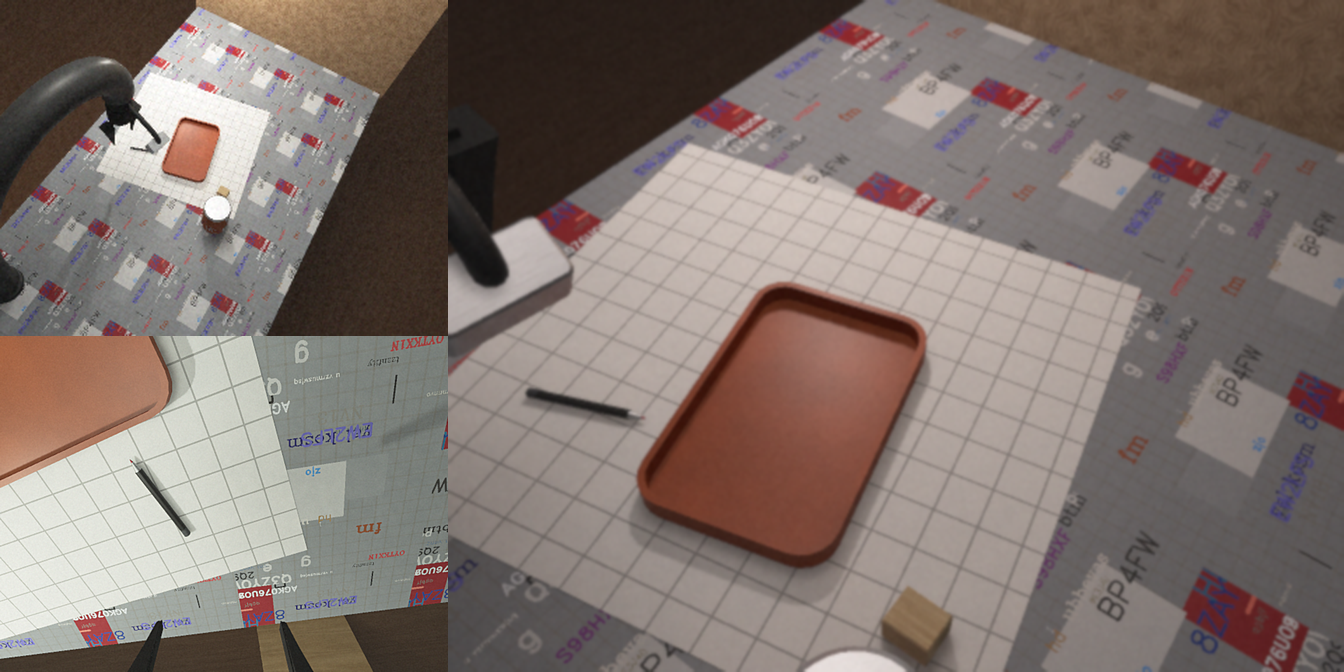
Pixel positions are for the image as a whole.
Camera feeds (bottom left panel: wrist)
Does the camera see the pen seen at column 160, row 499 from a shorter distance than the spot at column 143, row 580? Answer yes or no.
yes

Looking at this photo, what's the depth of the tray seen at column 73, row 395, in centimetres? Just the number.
20.6

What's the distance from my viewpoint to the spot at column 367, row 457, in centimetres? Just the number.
23.7

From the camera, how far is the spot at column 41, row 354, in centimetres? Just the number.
19.3

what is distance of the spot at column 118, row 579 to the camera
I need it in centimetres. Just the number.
29.1

